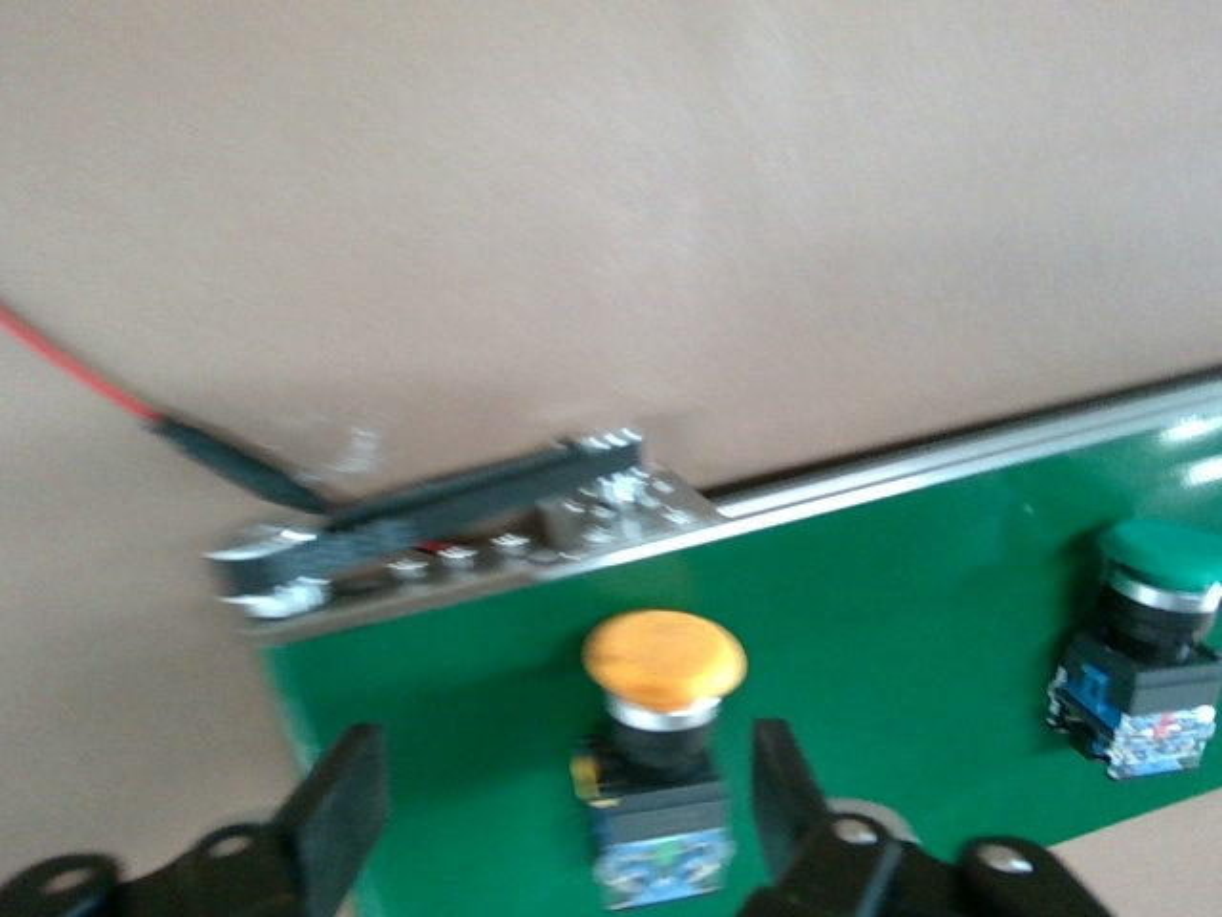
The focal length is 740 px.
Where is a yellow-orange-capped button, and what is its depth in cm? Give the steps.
Pixel: (663, 660)
Edges: (664, 610), (664, 711)
Apparent size = 711 - 610 = 101 px
Actual size ~ 2.9 cm
Depth = focal length * actual size / apparent size = 740 * 2.9 / 101 = 21.2 cm
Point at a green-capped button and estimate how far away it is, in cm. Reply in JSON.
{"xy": [1169, 554], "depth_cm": 22.5}
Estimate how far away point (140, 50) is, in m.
0.21
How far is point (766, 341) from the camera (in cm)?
27.3
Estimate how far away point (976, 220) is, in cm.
27.9
